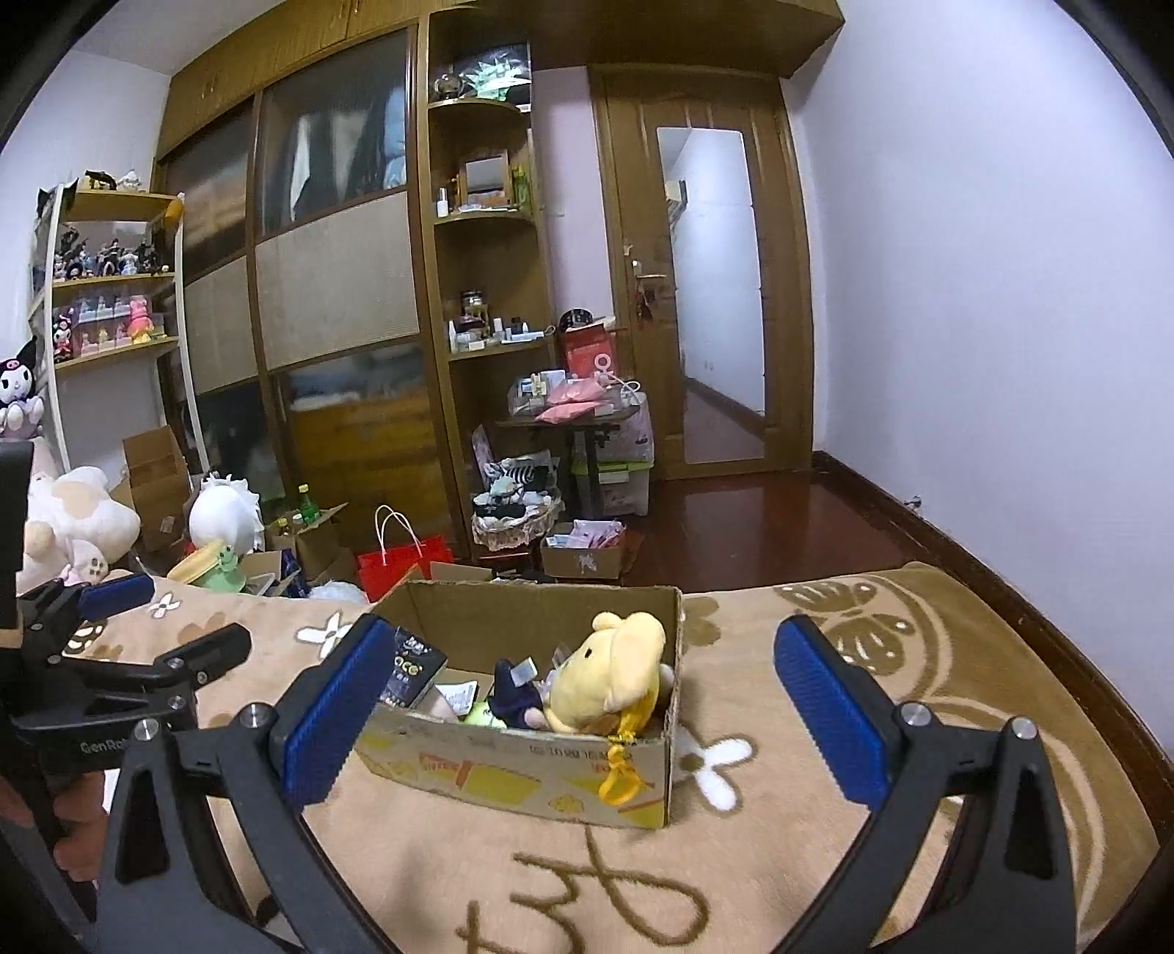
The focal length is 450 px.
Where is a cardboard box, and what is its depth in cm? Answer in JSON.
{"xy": [560, 561], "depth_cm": 131.7}
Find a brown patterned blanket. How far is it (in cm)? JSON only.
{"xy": [760, 829], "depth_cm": 21.1}
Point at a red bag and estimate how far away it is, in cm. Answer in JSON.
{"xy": [385, 568], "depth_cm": 93.3}
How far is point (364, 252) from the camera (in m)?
1.161
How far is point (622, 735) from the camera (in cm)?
20.4
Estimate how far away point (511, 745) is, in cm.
21.7
